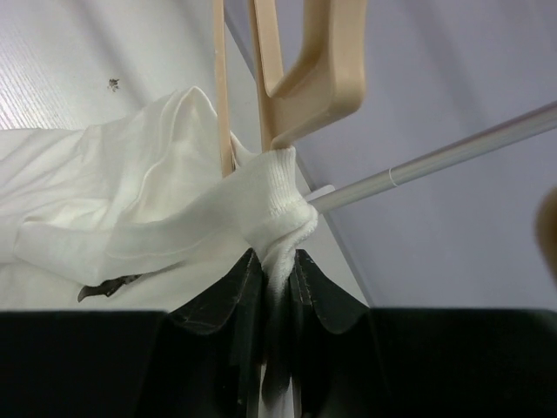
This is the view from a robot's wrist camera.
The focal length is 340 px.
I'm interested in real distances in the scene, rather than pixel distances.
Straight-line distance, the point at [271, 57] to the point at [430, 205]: 54.1 cm.
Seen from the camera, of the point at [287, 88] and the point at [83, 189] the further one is the point at [83, 189].
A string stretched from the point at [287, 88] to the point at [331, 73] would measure 2.8 cm.
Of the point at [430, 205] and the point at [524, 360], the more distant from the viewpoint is the point at [430, 205].
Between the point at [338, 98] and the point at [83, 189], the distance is 32.8 cm.
